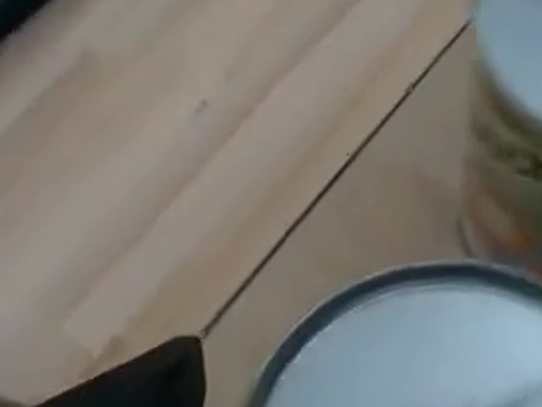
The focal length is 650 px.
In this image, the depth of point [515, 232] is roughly 0.155 m.
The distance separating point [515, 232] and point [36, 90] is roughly 0.251 m.
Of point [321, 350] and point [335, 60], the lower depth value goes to point [321, 350].
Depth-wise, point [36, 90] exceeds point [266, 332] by 0.122 m.
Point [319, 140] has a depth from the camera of 0.286 m.
